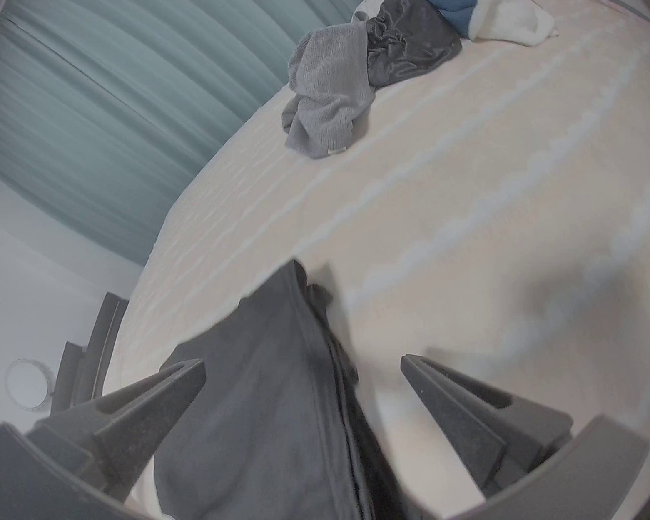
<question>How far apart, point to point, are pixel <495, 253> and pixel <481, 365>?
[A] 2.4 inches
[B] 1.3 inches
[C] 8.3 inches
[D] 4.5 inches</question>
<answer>[A] 2.4 inches</answer>
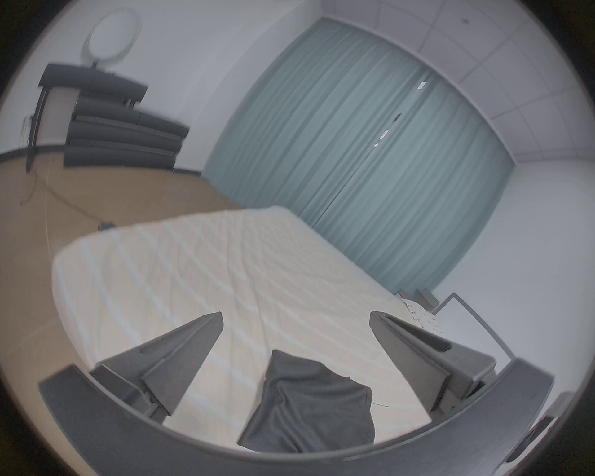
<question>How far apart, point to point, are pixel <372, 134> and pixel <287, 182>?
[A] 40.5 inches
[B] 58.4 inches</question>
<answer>[A] 40.5 inches</answer>
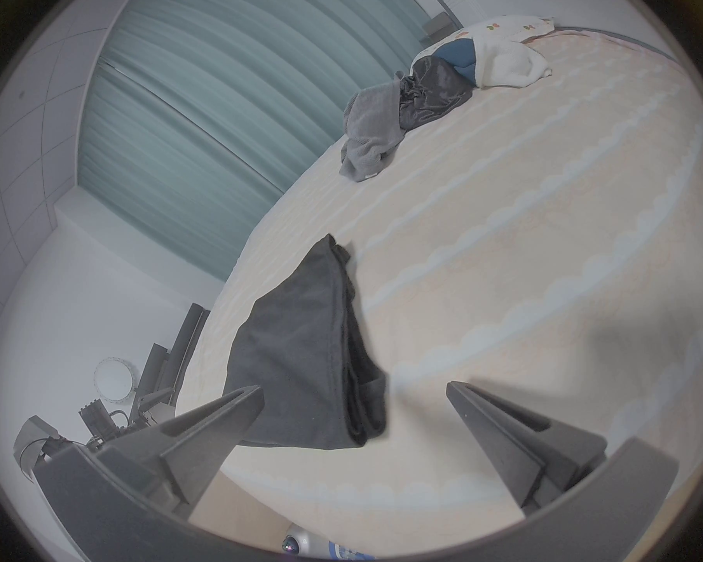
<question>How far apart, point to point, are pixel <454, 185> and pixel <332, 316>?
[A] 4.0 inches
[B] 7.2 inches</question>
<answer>[B] 7.2 inches</answer>
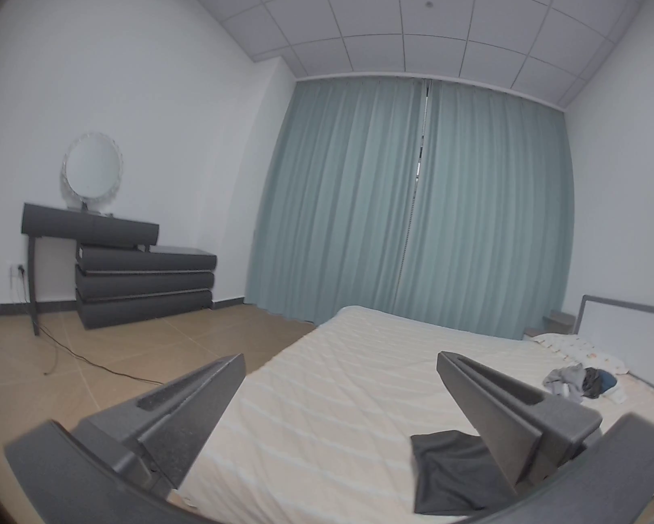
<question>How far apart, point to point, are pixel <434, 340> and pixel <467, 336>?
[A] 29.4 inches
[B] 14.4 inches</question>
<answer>[B] 14.4 inches</answer>
